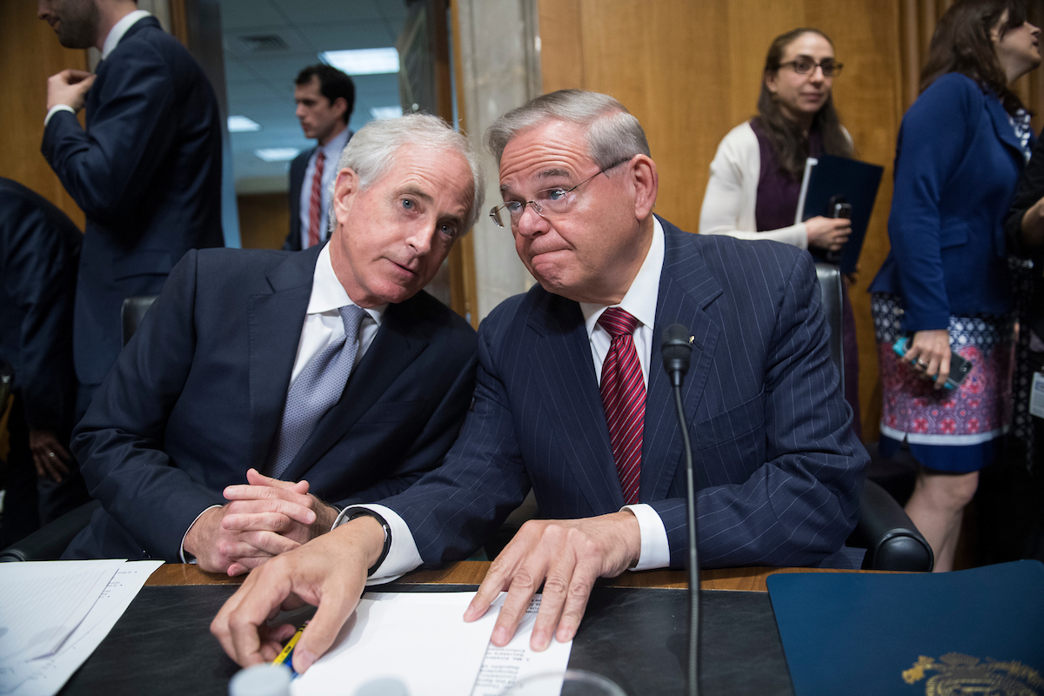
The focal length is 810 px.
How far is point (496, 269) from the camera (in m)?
1.863
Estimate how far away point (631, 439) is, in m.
0.922
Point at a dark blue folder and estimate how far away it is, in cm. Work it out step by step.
Position in the image: (846, 191)
Opposite edges: (839, 157), (853, 272)
Size in pixels = sqrt((853 - 839)**2 + (272 - 157)**2) = 116 px
True size ~ 21.1 cm
Distance = focal length * true size / size in pixels = 810 * 21.1 / 116 = 147.3 cm
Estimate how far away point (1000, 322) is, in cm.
139.7
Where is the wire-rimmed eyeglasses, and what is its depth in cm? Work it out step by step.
Position in the image: (547, 199)
Opposite edges: (494, 221), (630, 160)
Size in pixels = sqrt((630 - 494)**2 + (221 - 160)**2) = 149 px
True size ~ 17.5 cm
Distance = focal length * true size / size in pixels = 810 * 17.5 / 149 = 95.1 cm
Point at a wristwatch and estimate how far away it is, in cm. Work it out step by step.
Position in the image: (386, 534)
Opposite edges: (365, 507), (383, 561)
Size in pixels = sqrt((383 - 365)**2 + (561 - 507)**2) = 57 px
True size ~ 5.7 cm
Distance = focal length * true size / size in pixels = 810 * 5.7 / 57 = 81.0 cm
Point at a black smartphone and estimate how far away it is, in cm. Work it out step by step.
Position in the image: (954, 363)
Opposite edges: (896, 344), (967, 375)
Size in pixels = sqrt((967 - 896)**2 + (375 - 344)**2) = 77 px
True size ~ 12.8 cm
Distance = focal length * true size / size in pixels = 810 * 12.8 / 77 = 134.6 cm
